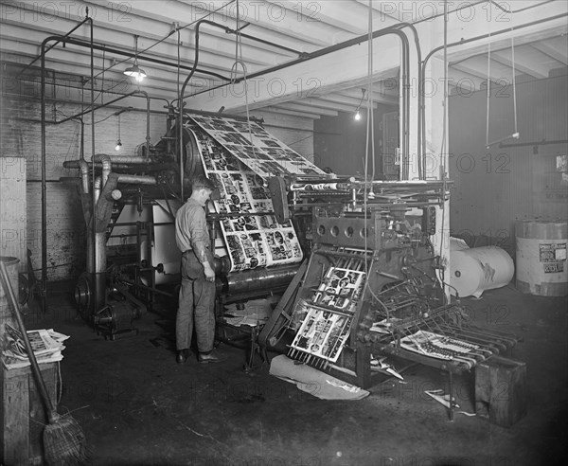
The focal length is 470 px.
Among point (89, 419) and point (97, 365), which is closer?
point (89, 419)

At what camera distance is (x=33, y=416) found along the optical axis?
3.00m

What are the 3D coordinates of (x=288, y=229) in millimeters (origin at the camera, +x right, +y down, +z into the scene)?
(55, -43, 6133)

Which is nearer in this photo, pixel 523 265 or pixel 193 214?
pixel 193 214

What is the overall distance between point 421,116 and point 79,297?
4.80 m

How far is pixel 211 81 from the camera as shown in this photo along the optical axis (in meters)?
8.97

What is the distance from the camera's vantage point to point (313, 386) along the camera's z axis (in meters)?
3.99

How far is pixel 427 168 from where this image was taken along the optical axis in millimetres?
5625

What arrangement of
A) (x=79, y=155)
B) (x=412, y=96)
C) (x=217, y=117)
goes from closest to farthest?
(x=412, y=96), (x=217, y=117), (x=79, y=155)

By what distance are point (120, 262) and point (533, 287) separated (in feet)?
21.8

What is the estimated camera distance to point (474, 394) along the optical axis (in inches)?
142

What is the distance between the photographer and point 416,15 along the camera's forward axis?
5.55m

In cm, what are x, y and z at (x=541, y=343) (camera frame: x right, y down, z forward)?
(280, 120, 513)

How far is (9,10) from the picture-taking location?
5.75 m

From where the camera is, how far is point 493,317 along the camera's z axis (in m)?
6.20

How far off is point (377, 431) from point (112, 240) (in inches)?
311

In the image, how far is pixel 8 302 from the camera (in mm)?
3084

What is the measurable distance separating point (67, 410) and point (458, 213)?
8423 millimetres

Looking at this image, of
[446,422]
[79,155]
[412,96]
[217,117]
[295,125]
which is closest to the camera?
[446,422]

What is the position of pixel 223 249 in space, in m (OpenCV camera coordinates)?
(-0.75, 0.21, 5.90)

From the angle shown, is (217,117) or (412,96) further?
(217,117)

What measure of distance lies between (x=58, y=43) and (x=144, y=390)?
4.81 meters

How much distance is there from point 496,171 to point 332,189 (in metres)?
6.39
